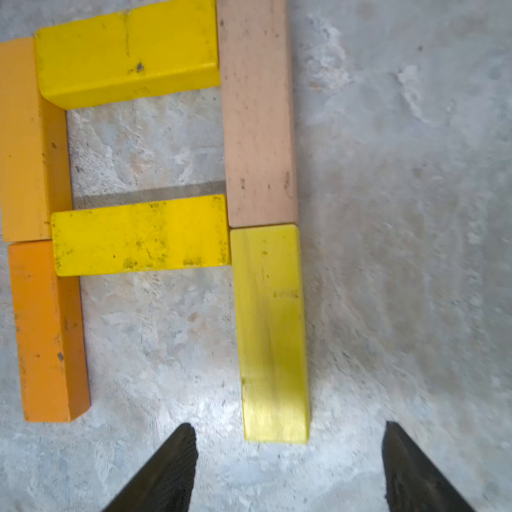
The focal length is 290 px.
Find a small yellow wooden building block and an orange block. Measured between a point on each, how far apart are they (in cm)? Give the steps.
Small yellow wooden building block: at (164, 235), depth ≈ 13.4 cm
Orange block: at (45, 294), depth ≈ 14.7 cm
Gap across the image ≈ 7.2 cm
Depth gap = 14.7 - 13.4 = 1.3 cm
Distance = sqrt(gap across the image^2 + depth gap^2) = sqrt(7.2^2 + 1.3^2) = 7.3 cm
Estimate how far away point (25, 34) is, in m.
0.16
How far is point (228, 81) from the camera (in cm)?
12.5
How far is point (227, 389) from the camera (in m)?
0.15
